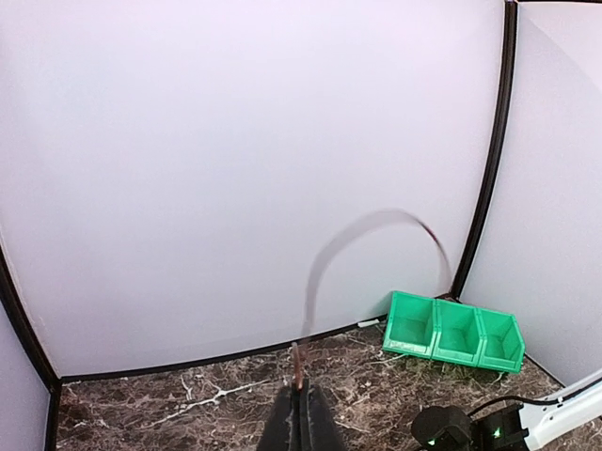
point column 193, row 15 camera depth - 41 cm.
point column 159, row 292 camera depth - 58 cm.
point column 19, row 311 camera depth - 45 cm.
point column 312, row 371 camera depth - 66 cm.
